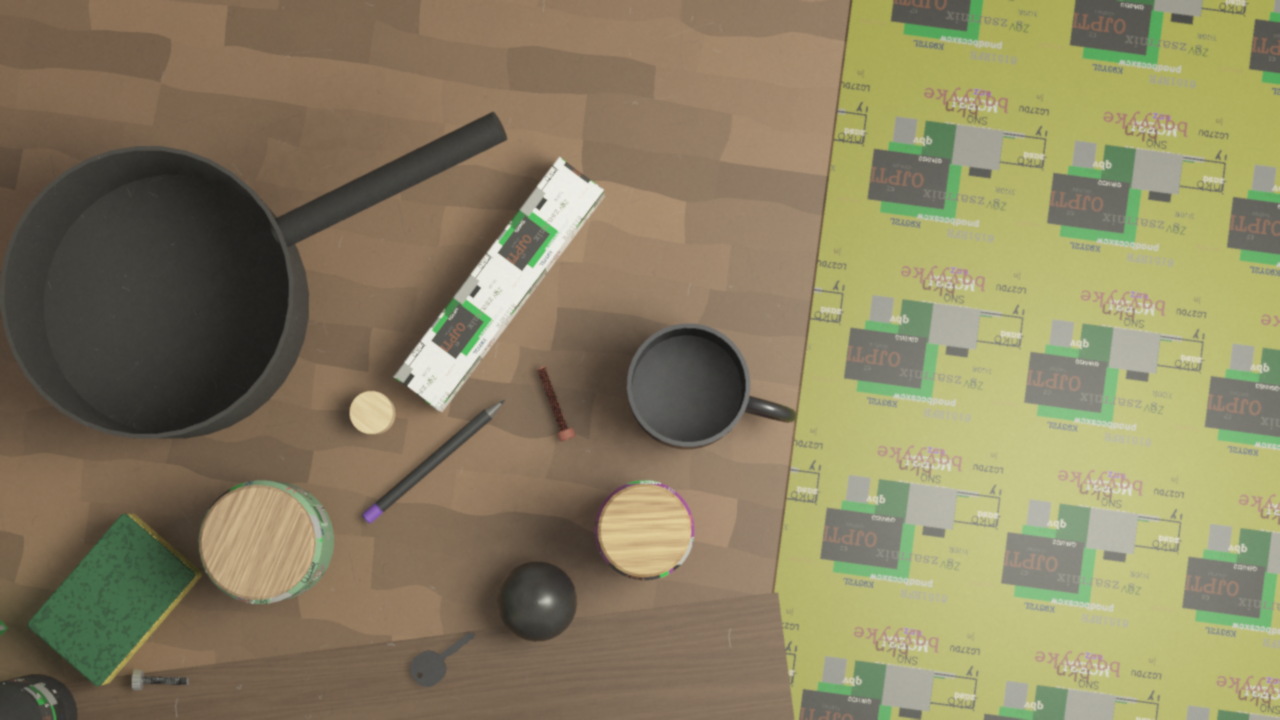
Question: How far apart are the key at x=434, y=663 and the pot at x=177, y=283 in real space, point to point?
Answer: Best guess: 0.33m.

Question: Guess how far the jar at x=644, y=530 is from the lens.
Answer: 1.87m from the camera.

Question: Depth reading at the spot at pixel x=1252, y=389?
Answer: It's roughly 2.95m from the lens.

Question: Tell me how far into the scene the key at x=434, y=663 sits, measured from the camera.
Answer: Estimated at 1.99m.

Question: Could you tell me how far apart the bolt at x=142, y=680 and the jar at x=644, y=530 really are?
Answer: The distance is about 0.39m.

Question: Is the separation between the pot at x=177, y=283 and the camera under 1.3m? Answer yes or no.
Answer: No

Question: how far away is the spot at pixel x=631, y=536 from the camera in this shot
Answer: 1.87m.

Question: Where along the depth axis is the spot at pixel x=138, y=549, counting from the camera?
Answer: Looks like 1.96m.

